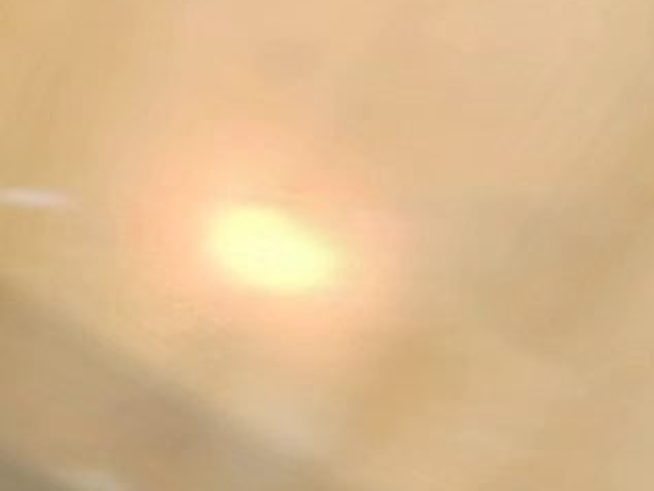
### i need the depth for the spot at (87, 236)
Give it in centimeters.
The spot at (87, 236) appears at a camera distance of 34.2 centimeters.

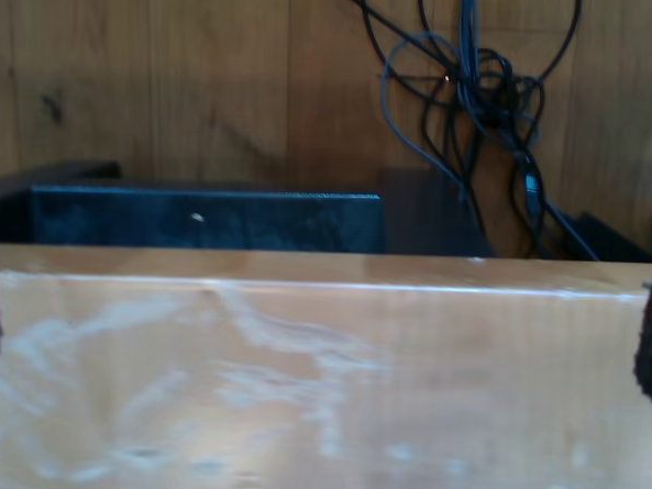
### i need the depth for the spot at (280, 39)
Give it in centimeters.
The spot at (280, 39) appears at a camera distance of 52.6 centimeters.

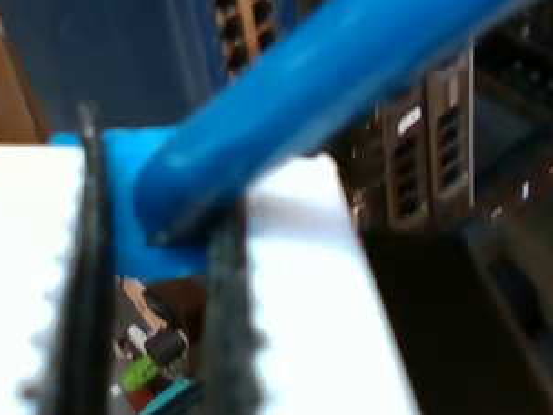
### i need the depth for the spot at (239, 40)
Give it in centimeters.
The spot at (239, 40) appears at a camera distance of 43.5 centimeters.

